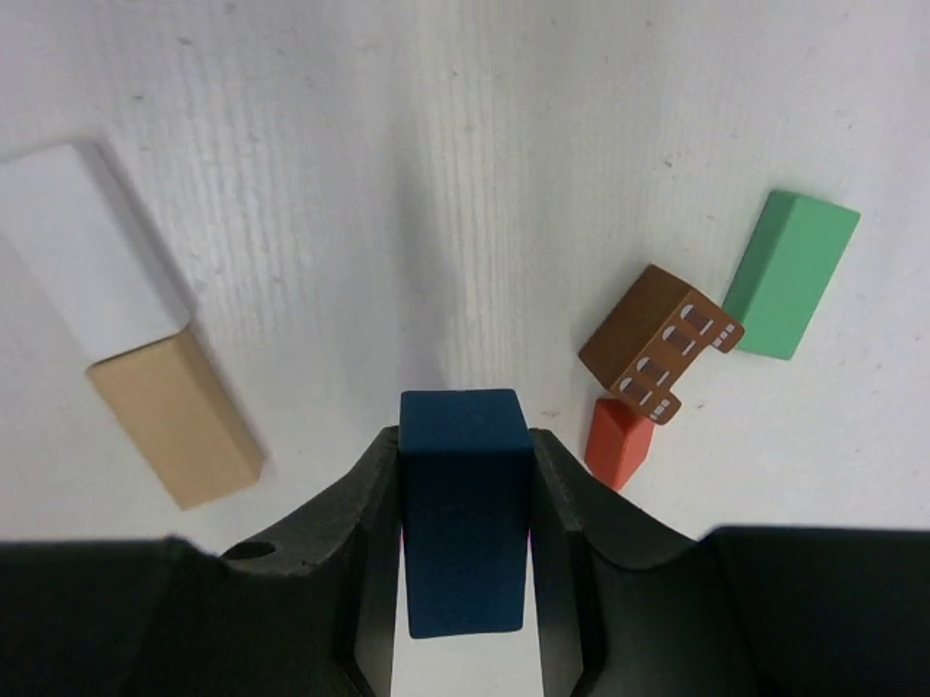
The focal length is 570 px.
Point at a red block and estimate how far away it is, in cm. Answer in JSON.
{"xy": [622, 440], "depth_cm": 20.9}
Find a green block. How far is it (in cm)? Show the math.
Pixel: (791, 273)
Endpoints: (751, 351), (817, 198)
Size in the image = √((817 − 751)² + (351 − 198)²) = 167 px
True size ≈ 5.7 cm
Distance from the camera = focal length × true size ÷ size in the image = 570 × 5.7 ÷ 167 = 19.5 cm
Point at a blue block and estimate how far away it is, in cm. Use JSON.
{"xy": [465, 529], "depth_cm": 13.0}
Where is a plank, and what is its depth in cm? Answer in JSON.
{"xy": [138, 334], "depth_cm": 17.3}
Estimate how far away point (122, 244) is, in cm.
16.2
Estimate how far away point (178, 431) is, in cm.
18.6
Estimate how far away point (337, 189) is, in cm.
17.6
